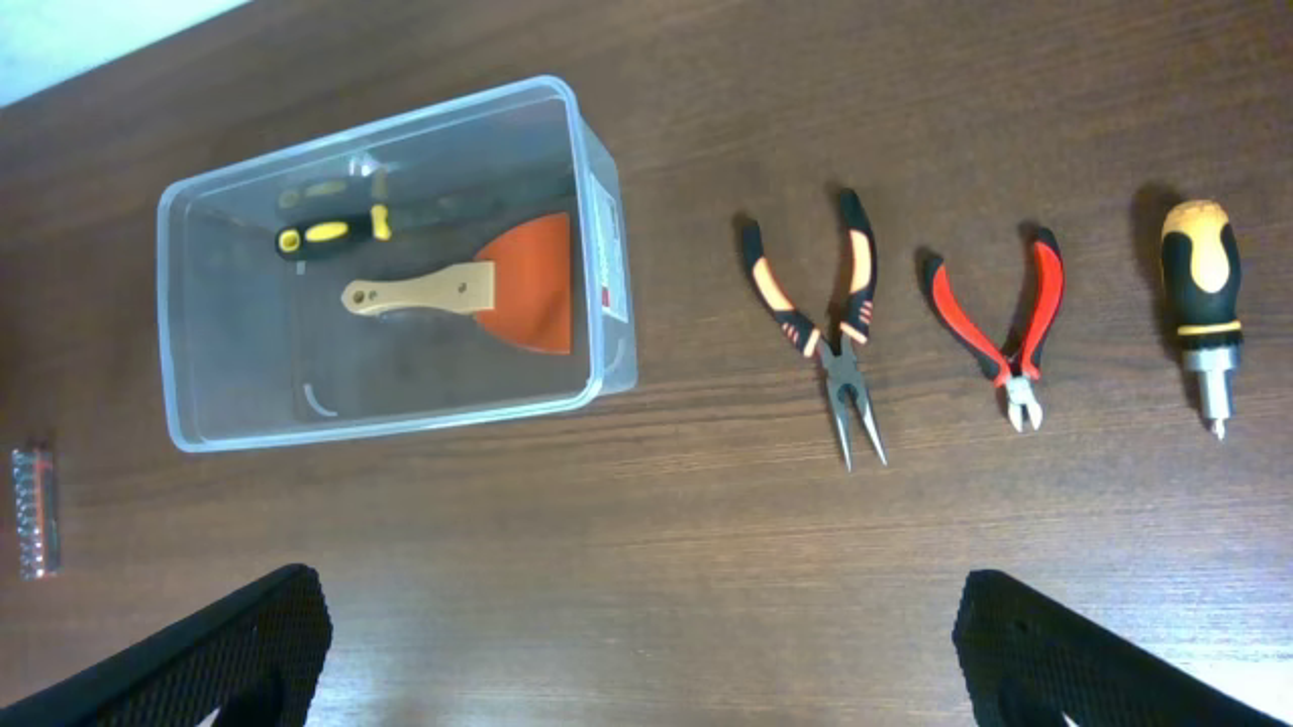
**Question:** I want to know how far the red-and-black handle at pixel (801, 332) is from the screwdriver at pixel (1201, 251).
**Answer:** 19.9 cm.

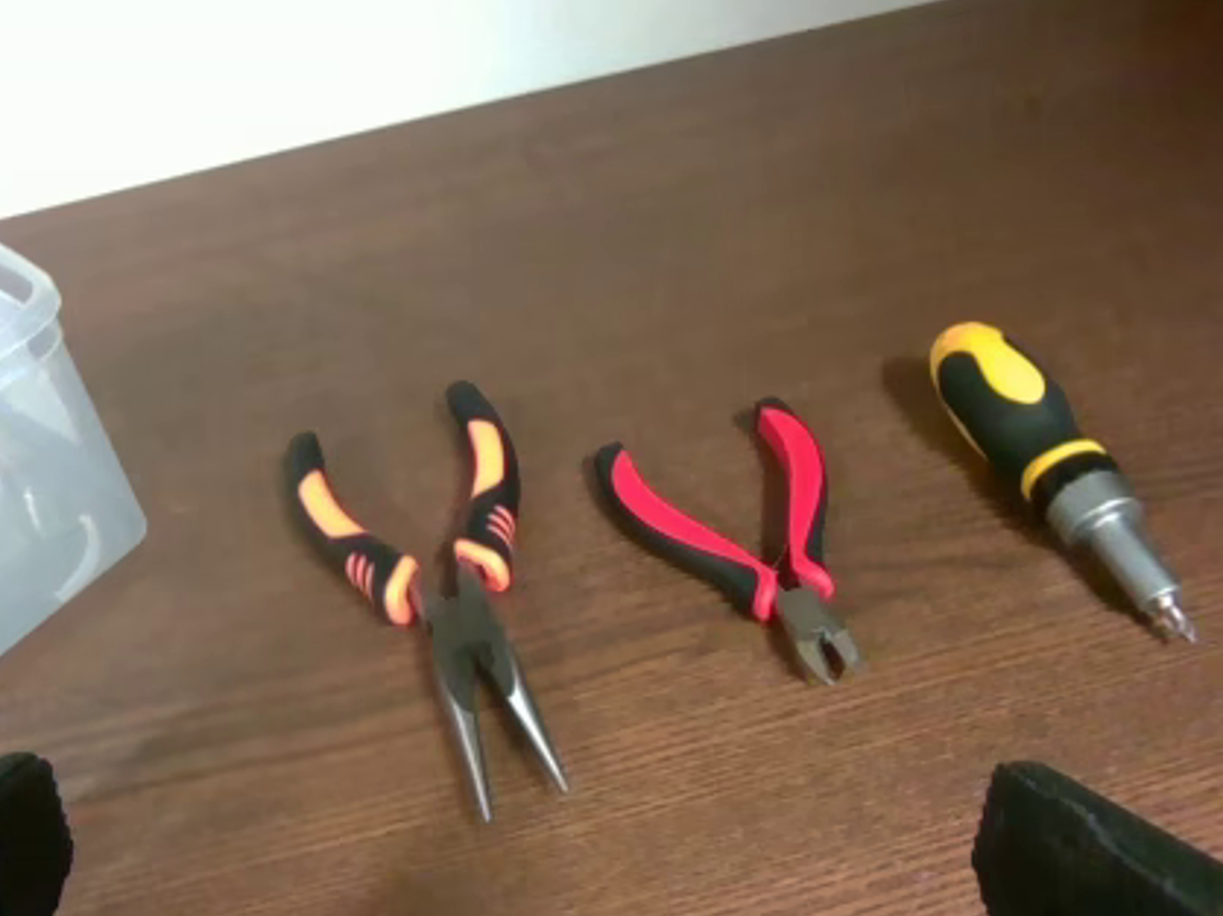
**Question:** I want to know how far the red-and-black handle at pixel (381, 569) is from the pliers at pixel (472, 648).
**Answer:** 3.9 cm.

